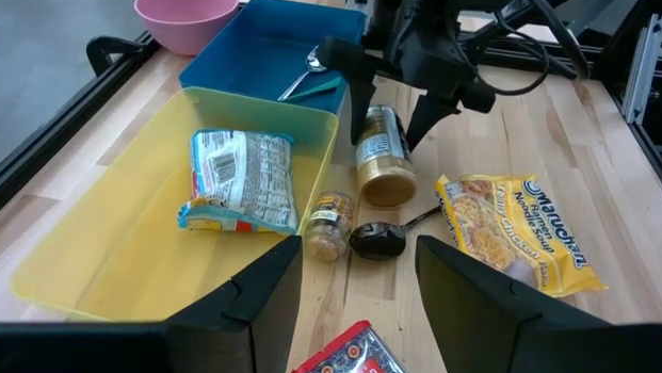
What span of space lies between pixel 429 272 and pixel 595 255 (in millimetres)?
355

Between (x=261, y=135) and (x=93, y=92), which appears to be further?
(x=93, y=92)

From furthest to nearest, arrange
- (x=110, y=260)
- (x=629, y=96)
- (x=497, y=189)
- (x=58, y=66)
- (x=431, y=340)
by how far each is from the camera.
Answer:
1. (x=58, y=66)
2. (x=629, y=96)
3. (x=497, y=189)
4. (x=110, y=260)
5. (x=431, y=340)

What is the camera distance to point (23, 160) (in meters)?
0.374

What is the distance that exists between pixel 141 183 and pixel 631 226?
0.528 metres

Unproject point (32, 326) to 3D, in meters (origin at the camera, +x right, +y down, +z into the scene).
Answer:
(-0.031, 0.014, 0.035)

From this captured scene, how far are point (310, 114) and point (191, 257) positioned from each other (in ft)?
0.623

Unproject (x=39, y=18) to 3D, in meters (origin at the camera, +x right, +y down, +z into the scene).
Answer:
(-2.066, -1.192, 2.430)

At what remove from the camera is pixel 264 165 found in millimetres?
336

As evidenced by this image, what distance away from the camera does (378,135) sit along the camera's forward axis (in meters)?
0.365

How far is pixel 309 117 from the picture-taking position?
381mm

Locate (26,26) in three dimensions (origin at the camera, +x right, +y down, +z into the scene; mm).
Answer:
(-2100, -1105, 2359)

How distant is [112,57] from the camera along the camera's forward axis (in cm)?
51.6

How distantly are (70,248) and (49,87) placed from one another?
7.383ft

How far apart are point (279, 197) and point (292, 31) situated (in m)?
0.368

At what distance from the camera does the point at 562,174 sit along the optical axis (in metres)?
0.424

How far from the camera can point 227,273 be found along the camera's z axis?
317 mm

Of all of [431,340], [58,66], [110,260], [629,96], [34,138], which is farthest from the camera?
[58,66]

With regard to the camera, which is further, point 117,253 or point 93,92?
point 93,92

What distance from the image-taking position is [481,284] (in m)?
0.072

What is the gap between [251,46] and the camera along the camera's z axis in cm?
55.8

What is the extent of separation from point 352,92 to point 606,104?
435 millimetres
